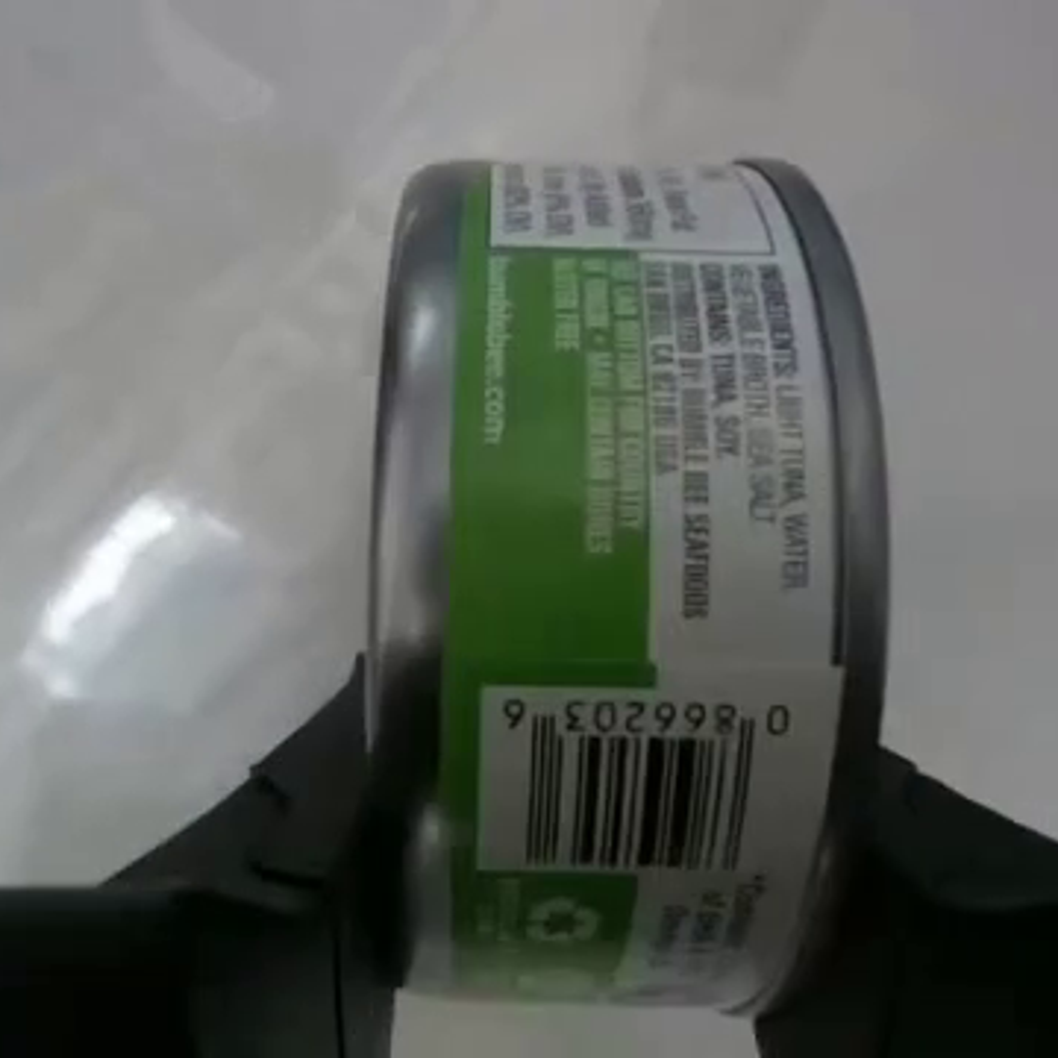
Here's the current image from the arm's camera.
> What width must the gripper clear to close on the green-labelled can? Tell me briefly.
The green-labelled can has a width of 1.4 inches.
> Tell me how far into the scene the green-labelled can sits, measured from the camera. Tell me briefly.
The distance from the camera to the green-labelled can is 2.6 inches.
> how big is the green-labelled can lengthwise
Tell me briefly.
Measured along its longest side, the green-labelled can is about 2.8 inches.
